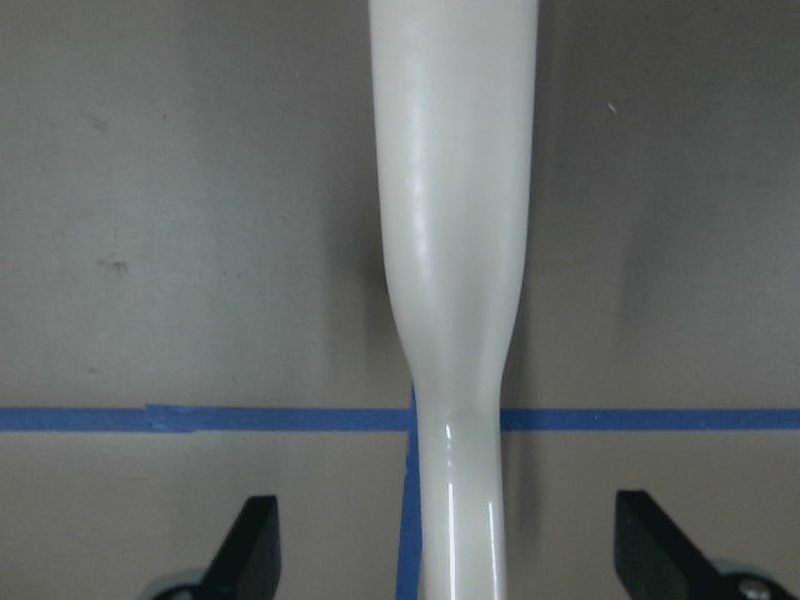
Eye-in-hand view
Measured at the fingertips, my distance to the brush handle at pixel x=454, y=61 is 11.7 cm.
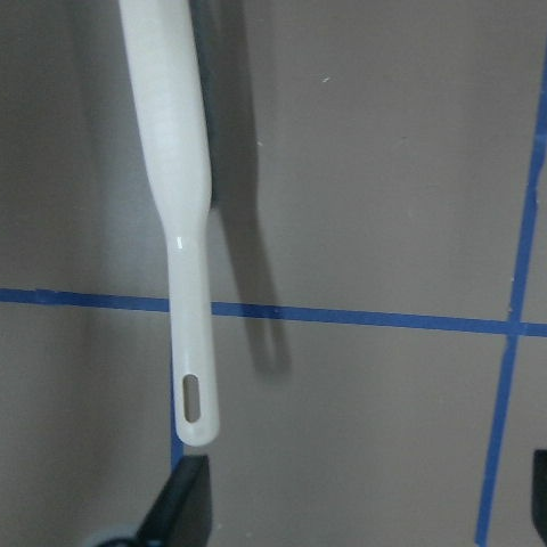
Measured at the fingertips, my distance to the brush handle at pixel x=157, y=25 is 25.9 cm.
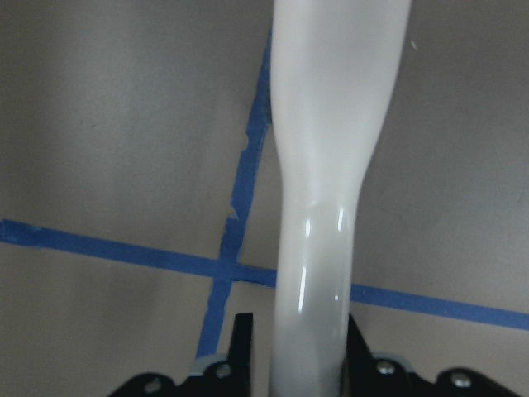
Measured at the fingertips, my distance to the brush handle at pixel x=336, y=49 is 11.4 cm.
